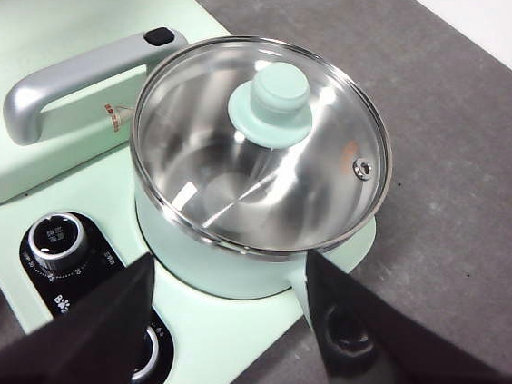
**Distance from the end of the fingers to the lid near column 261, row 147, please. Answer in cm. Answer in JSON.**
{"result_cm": 12.6}

